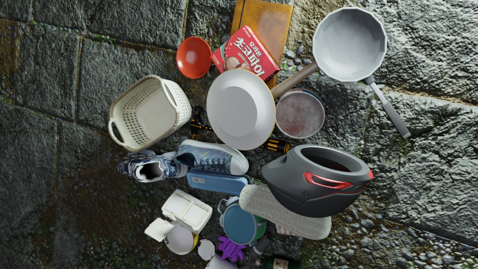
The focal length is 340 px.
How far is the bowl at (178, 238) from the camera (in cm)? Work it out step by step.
Edges: (170, 222), (198, 239)
True size parallel to the image plane ≈ 10.8 cm
Size in the image = sqrt((198 - 170)^2 + (239 - 222)^2) = 33 px
Distance from the camera = focal length * true size / size in the image = 340 * 10.8 / 33 = 111.3 cm
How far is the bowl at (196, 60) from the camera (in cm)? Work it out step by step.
Edges: (194, 36), (194, 79)
True size parallel to the image plane ≈ 12.7 cm
Size in the image = 79 - 36 = 43 px
Distance from the camera = focal length * true size / size in the image = 340 * 12.7 / 43 = 100.4 cm
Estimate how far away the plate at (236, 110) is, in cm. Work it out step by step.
Edges: (240, 69), (241, 150)
True size parallel to the image plane ≈ 22.6 cm
Size in the image = sqrt((241 - 240)^2 + (150 - 69)^2) = 81 px
Distance from the camera = focal length * true size / size in the image = 340 * 22.6 / 81 = 94.9 cm
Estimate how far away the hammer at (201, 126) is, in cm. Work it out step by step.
Edges: (190, 126), (289, 143)
True size parallel to the image plane ≈ 29.9 cm
Size in the image = sqrt((289 - 190)^2 + (143 - 126)^2) = 100 px
Distance from the camera = focal length * true size / size in the image = 340 * 29.9 / 100 = 101.7 cm
